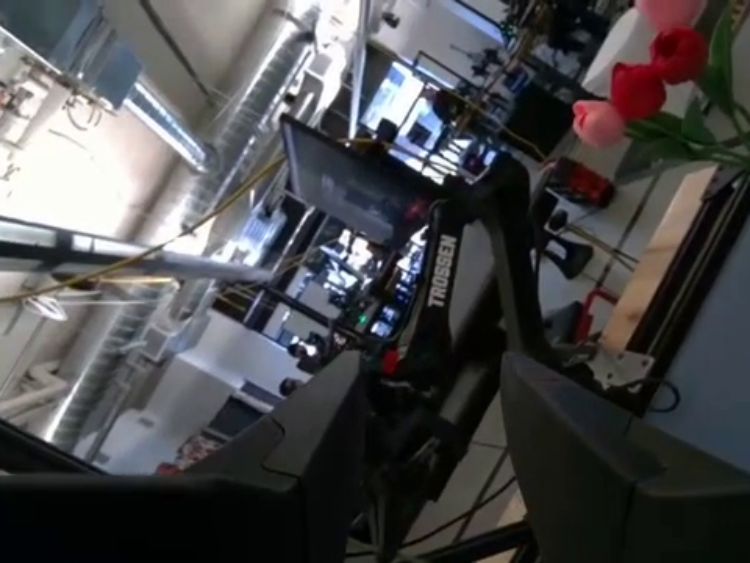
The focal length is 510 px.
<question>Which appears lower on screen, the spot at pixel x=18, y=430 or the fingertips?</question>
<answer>The spot at pixel x=18, y=430 is lower in the image.</answer>
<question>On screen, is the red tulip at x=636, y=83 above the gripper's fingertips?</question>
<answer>Yes.</answer>
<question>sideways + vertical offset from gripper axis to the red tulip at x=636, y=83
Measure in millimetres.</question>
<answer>The gripper should go 168 millimetres to the right and 63 millimetres up.</answer>
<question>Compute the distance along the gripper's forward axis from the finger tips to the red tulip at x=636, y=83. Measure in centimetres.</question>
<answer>Around 29.6 centimetres to go.</answer>
